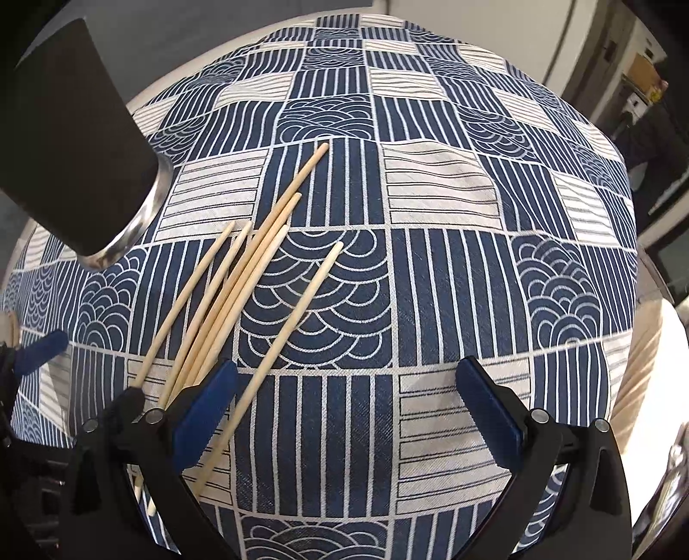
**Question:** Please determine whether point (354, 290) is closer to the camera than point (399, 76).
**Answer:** yes

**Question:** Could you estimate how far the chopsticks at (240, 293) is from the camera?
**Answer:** Around 124 mm.

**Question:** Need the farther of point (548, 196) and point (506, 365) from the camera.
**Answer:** I'd go with point (548, 196).

